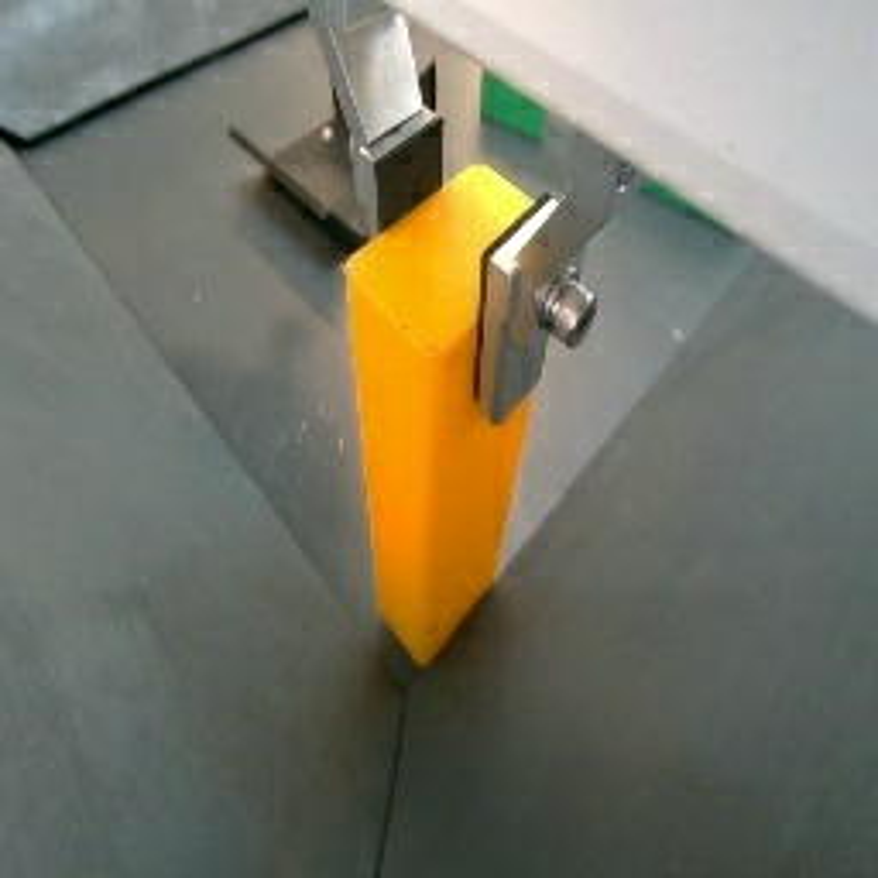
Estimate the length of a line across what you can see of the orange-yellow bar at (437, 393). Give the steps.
Real span ≈ 15.0 cm
Edge pixels: (437, 193), (437, 649)
Span in pixels = 649 - 193 = 456 px
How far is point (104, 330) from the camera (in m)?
0.311
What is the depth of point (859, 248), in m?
0.061
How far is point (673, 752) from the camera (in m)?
0.131
